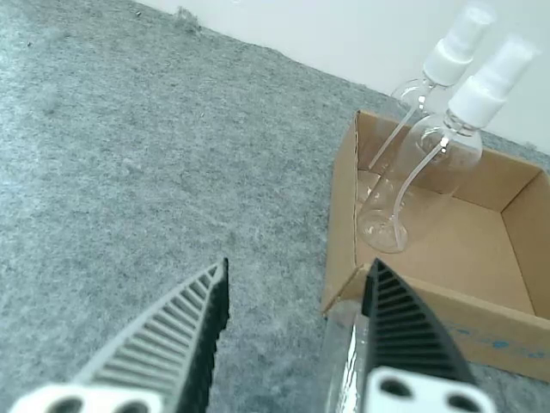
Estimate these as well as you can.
Q: What's the range from the camera to the surface at (497, 165)? A rough figure will do.
A: 314 millimetres
Q: I want to know how far the surface at (76, 326) is from the camera. A rough figure will do.
A: 194 millimetres
Q: Is the surface at (465, 221) less than 200 millimetres away from where the picture was taken? Answer yes or no.
A: no
Q: For the surface at (255, 219) and the surface at (485, 31), which is farther from the camera?
A: the surface at (255, 219)
Q: Which is closer to where the photo was taken from, the surface at (39, 163) or the surface at (312, 42)?
A: the surface at (39, 163)
